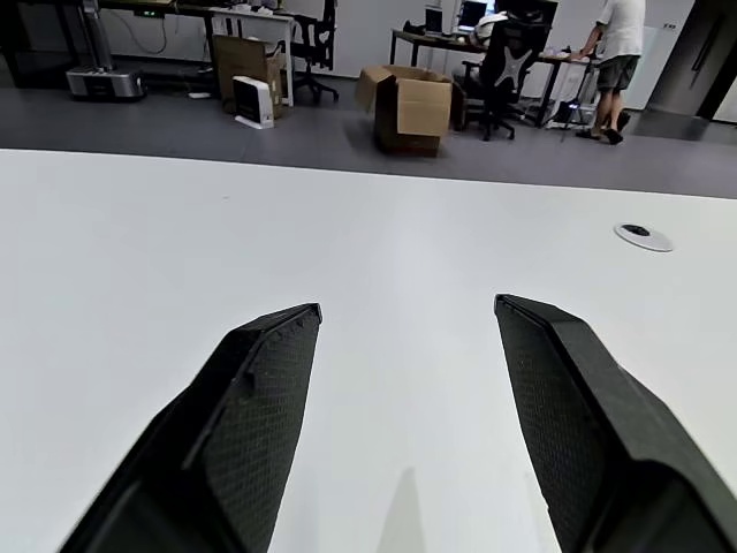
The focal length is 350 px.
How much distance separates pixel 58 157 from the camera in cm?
40.4

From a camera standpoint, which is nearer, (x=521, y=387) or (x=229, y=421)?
(x=229, y=421)

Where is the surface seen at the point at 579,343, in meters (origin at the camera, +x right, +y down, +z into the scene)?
(0.037, 0.009, 0.065)

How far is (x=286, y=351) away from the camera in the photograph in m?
0.080

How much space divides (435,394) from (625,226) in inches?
14.87

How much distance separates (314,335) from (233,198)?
32.5 centimetres

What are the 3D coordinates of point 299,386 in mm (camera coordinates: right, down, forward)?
(-20, 23, 90)

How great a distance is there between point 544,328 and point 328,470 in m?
0.132

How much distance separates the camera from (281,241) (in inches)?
12.68

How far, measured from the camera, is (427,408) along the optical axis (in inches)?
7.82

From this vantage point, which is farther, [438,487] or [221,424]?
[438,487]

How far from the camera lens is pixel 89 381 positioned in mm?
188

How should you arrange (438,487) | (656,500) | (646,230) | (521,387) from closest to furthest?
1. (656,500)
2. (521,387)
3. (438,487)
4. (646,230)

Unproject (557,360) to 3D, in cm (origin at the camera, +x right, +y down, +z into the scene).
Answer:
(3.3, 1.2, 6.5)

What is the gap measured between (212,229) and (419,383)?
0.240m

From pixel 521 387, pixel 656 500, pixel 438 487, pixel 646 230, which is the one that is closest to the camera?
pixel 656 500

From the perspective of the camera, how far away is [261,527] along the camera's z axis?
66 millimetres

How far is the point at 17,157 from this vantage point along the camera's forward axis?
1.293 ft

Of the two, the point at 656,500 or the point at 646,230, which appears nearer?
the point at 656,500

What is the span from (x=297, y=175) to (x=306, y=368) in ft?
1.297

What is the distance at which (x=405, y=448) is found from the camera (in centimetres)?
17.8

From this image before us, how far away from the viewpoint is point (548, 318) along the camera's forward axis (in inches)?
2.87

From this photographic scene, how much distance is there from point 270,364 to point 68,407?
0.579 feet
